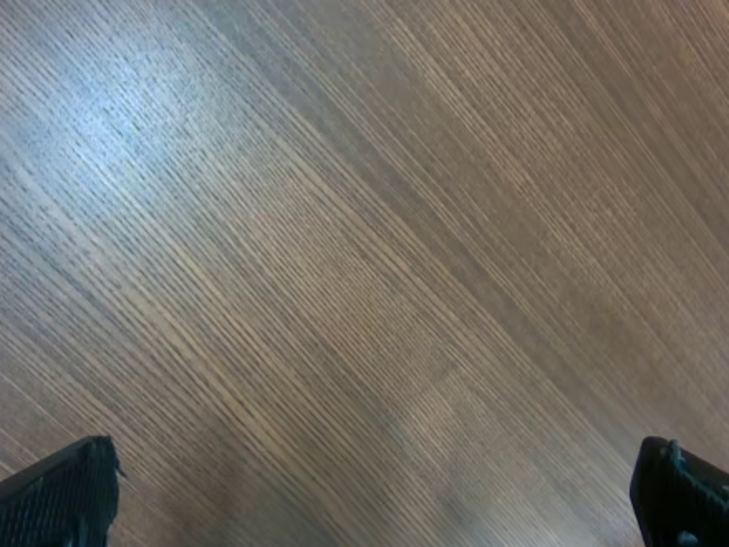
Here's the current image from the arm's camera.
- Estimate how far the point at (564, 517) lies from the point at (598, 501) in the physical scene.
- Estimated: 1 inch.
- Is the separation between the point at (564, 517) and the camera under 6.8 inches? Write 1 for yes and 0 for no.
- 0
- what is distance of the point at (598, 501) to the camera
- Depth: 12 inches.
